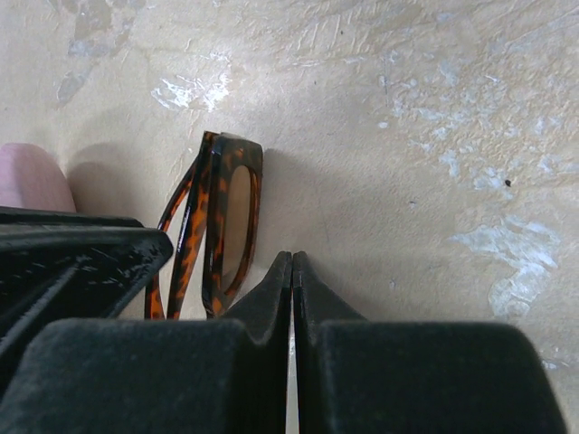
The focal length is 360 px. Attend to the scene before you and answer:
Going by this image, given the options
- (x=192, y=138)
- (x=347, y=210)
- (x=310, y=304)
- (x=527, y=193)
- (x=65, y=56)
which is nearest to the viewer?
(x=310, y=304)

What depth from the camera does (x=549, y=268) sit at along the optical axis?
11.7 centimetres

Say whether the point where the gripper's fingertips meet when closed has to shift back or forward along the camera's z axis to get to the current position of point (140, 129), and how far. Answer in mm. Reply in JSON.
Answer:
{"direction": "forward", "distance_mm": 33}

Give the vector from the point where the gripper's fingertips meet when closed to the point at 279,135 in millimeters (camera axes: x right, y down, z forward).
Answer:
(-6, -53, 2)

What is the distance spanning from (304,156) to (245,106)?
36mm

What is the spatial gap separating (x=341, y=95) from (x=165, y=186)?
9.9 cm

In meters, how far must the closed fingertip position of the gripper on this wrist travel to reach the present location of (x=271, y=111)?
0.064

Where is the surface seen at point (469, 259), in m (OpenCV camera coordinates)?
(0.062, 0.014, 0.127)

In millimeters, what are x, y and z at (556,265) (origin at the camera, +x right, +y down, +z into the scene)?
(86, 14, 116)

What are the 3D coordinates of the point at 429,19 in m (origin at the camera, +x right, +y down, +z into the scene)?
(0.047, -0.072, 0.124)

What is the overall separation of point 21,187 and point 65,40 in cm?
10.1

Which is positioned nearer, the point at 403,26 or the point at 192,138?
the point at 403,26

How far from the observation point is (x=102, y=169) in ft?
0.646

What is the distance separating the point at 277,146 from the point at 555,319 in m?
0.121

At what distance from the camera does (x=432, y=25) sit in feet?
0.407

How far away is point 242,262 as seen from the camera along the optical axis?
15.0 centimetres

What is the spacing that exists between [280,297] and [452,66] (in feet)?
0.325

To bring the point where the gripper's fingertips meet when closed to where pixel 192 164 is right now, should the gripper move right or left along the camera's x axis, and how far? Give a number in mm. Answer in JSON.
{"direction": "left", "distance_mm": 45}

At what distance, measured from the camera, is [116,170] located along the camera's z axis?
0.633 feet

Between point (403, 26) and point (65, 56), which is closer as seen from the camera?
point (403, 26)

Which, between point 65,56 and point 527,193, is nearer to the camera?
point 527,193

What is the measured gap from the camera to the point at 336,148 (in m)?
0.142

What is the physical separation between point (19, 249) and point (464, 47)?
0.487 feet

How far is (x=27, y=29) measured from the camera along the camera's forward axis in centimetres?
21.1

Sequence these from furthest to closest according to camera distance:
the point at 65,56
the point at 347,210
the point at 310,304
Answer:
the point at 65,56 → the point at 347,210 → the point at 310,304

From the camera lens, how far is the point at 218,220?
120mm

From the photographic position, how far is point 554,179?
4.49 inches
